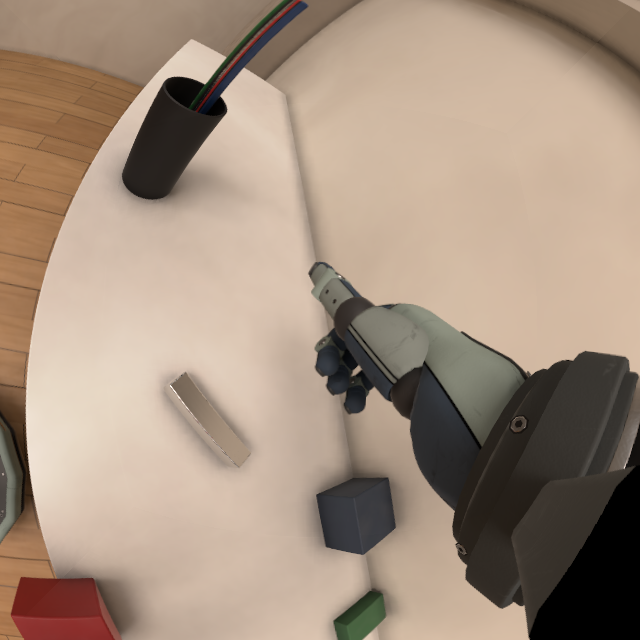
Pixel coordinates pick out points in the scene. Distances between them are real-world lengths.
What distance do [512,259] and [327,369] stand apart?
263mm

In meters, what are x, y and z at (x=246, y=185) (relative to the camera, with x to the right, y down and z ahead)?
(-0.120, -0.219, 0.404)

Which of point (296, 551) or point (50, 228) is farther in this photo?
point (50, 228)

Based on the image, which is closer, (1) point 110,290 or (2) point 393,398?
(2) point 393,398

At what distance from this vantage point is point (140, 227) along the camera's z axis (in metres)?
0.246

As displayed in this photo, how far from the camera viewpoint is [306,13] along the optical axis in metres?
0.601

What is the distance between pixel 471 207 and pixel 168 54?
2.402 metres

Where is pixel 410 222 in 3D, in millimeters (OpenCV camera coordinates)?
(126, -136, 355)

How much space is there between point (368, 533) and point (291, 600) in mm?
129

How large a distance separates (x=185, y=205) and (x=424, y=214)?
0.316 metres

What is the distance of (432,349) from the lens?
0.256 feet

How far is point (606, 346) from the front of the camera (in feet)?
0.557

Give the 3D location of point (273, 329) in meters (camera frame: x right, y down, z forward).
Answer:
(-0.059, 0.012, 0.347)

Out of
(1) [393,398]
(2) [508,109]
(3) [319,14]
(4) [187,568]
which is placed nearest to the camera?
(1) [393,398]

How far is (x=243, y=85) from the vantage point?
531 millimetres

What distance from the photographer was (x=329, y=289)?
0.389 feet

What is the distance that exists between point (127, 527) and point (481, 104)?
2.166 ft

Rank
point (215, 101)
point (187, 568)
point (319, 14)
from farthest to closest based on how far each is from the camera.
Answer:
point (319, 14) > point (215, 101) > point (187, 568)

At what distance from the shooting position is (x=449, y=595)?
207 millimetres

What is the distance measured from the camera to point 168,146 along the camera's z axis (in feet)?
0.666

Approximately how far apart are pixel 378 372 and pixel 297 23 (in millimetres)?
1333

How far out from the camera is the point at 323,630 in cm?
19.8

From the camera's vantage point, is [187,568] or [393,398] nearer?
[393,398]
